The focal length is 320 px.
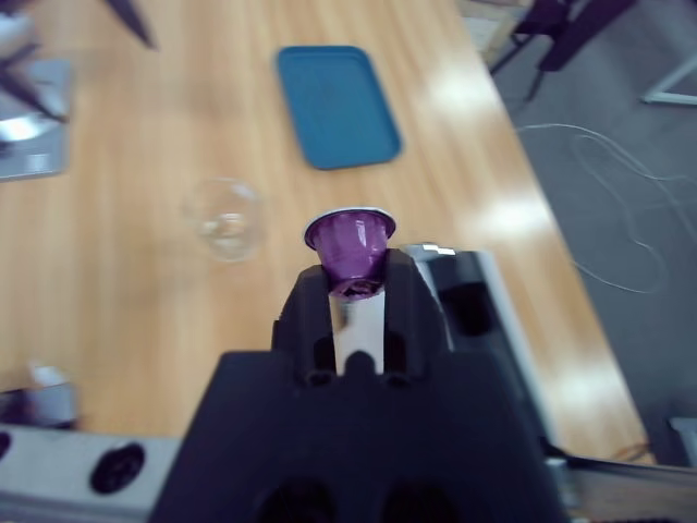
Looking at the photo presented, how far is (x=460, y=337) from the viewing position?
0.207 metres

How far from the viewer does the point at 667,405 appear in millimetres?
1439

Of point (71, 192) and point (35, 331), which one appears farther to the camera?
point (71, 192)

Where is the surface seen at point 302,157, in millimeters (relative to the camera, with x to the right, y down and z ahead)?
(-82, -178, 482)

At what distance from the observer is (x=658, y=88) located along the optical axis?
213.2 cm

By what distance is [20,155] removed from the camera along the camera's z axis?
0.381 m

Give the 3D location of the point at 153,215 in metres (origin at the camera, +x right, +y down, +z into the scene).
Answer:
(-0.255, -0.077, 0.403)

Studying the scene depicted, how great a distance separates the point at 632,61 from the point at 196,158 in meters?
3.282

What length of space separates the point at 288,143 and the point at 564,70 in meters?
2.419

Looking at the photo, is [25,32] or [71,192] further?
[25,32]

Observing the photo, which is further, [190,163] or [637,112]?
[637,112]

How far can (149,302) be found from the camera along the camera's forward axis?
0.370 meters

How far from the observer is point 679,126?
7.243 ft

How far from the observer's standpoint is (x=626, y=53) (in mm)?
2341

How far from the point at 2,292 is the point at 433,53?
29.90 inches

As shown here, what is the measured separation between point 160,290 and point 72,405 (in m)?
0.139

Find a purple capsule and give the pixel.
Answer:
[349, 243]

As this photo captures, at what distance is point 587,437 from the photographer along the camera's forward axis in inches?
17.63
